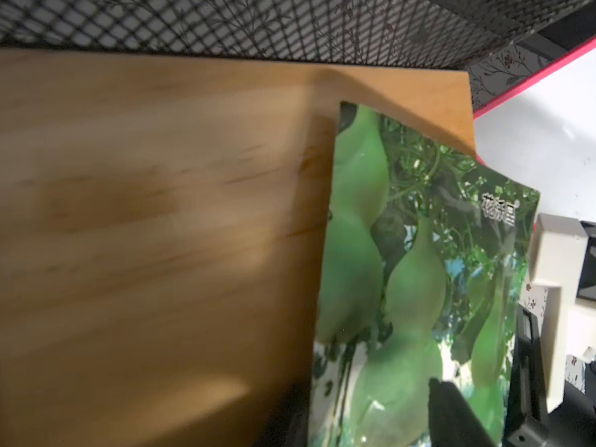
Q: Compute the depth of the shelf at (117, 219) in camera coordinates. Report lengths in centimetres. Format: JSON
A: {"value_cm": 8.3}
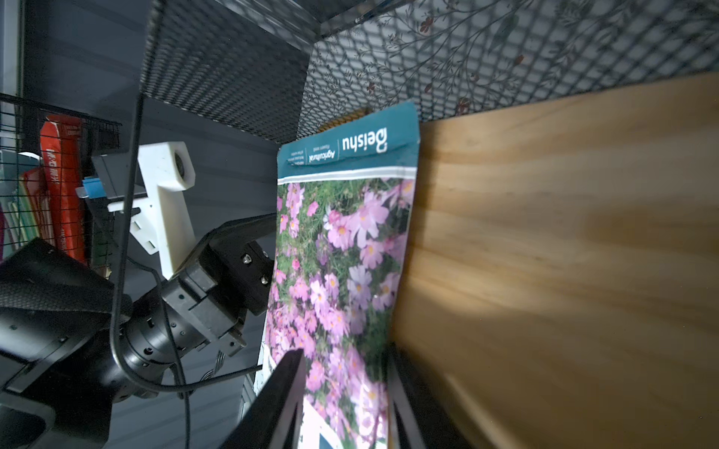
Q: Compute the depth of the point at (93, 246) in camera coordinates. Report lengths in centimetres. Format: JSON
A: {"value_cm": 27.7}
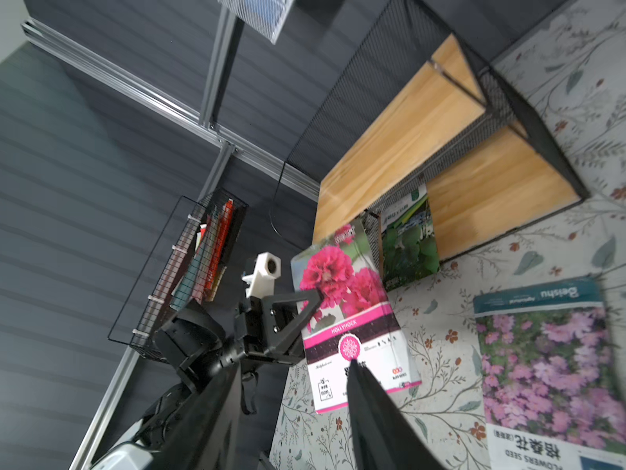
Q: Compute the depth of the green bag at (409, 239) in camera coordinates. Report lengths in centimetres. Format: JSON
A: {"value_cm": 48.3}
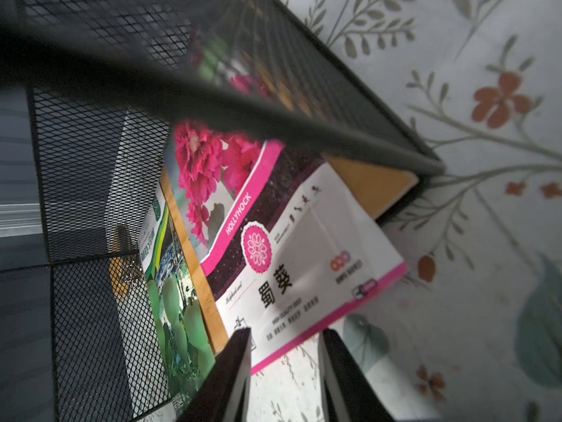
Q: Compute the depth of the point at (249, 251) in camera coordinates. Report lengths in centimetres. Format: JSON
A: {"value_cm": 13.1}
